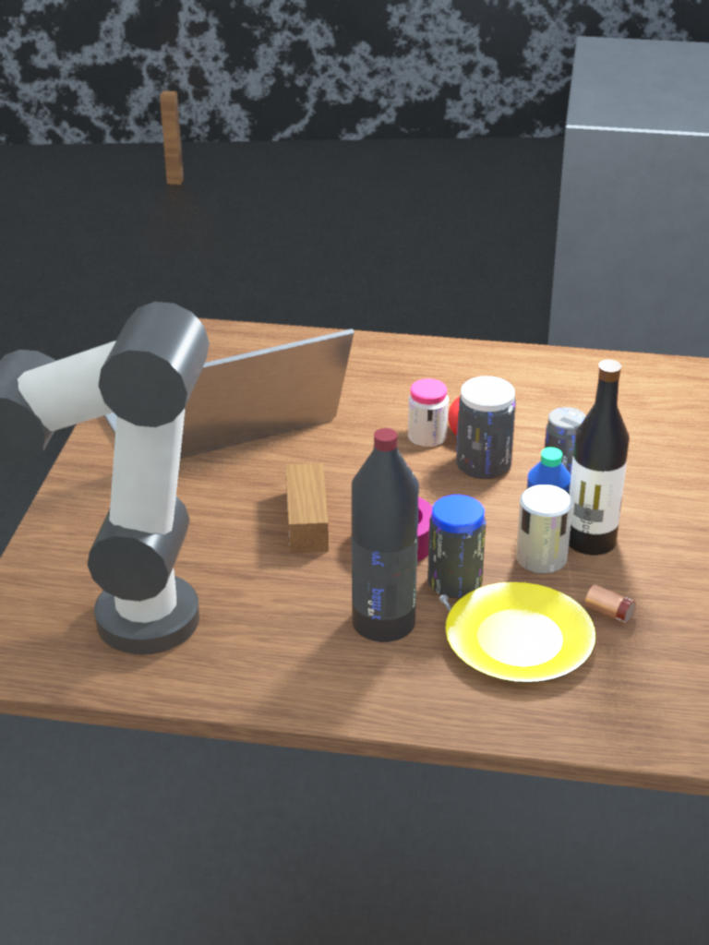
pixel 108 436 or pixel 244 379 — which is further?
pixel 108 436

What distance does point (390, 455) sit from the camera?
1893 millimetres

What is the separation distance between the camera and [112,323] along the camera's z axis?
4424 millimetres

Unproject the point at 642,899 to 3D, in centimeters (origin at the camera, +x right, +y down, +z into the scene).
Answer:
(52.1, 77.1, 270.3)

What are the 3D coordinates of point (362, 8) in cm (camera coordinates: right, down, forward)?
(2.8, -163.0, 525.7)

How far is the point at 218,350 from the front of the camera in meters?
2.673

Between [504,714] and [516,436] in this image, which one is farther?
[516,436]

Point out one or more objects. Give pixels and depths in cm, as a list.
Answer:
- bottle (599,469): 210.0 cm

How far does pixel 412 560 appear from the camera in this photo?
1978 mm

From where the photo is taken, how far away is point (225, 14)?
17.240 ft

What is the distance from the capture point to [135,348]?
1750 mm

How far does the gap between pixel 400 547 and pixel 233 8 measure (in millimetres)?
3752

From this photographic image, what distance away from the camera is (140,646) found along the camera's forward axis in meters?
2.003

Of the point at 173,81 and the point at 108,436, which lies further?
the point at 173,81

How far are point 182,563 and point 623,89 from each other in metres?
1.851

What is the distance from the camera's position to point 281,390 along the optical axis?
2.355 metres

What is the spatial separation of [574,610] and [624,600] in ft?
0.228

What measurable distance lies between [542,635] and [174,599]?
50.3 centimetres
